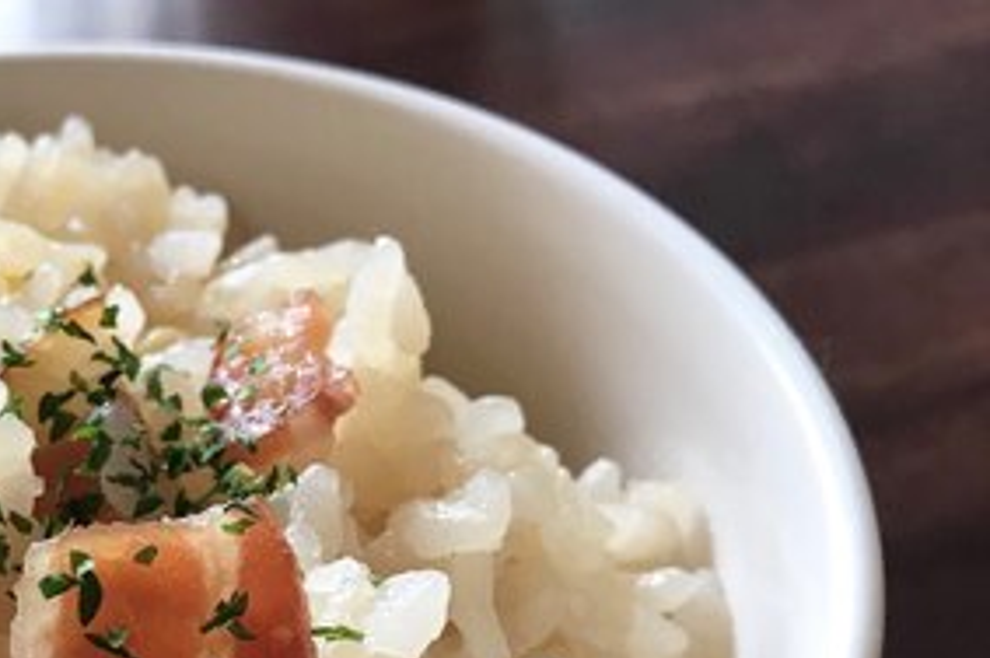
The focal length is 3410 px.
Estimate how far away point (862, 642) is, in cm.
22.2
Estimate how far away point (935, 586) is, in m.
0.275
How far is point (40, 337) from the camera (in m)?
0.242
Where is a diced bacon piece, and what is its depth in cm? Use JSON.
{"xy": [162, 628], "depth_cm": 21.8}
